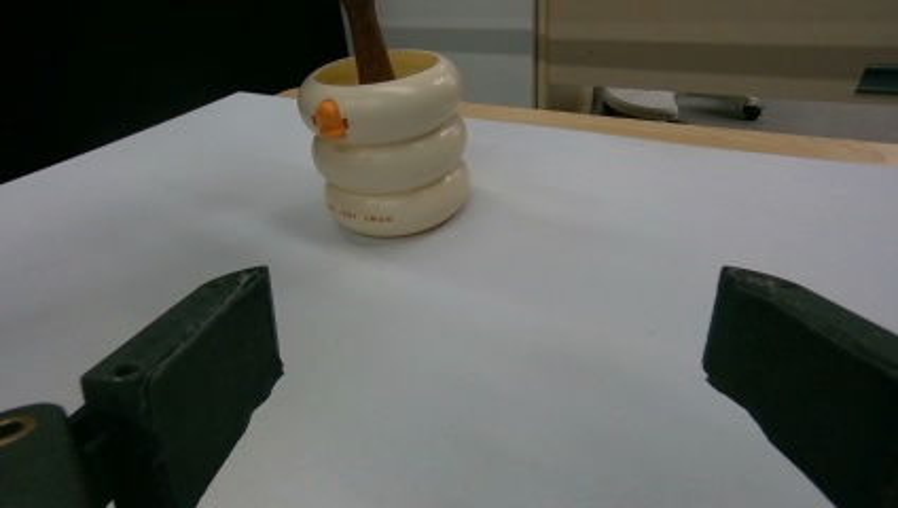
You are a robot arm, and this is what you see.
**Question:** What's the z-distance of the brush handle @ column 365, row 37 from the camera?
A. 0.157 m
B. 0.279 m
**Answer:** B.

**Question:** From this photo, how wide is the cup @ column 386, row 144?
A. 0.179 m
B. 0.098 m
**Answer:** B.

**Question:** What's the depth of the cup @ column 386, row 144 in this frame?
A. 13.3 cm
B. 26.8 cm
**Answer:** B.

